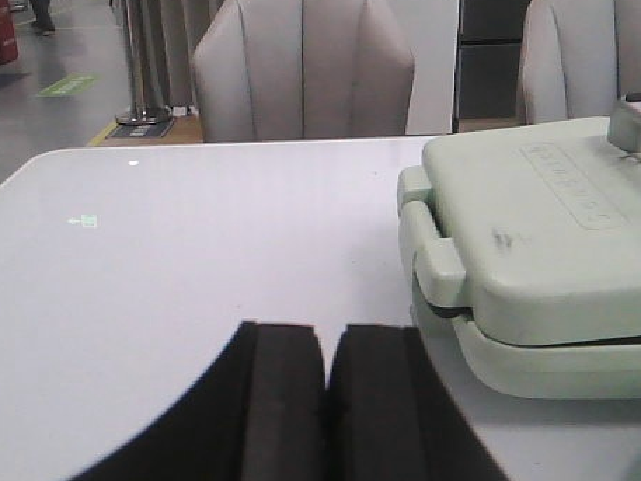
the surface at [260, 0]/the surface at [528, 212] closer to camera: the surface at [528, 212]
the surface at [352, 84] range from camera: 1.57 m
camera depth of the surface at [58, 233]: 0.67 m
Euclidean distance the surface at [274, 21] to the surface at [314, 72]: 0.15 m
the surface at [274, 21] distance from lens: 1.56 m
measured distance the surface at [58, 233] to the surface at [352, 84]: 1.02 m
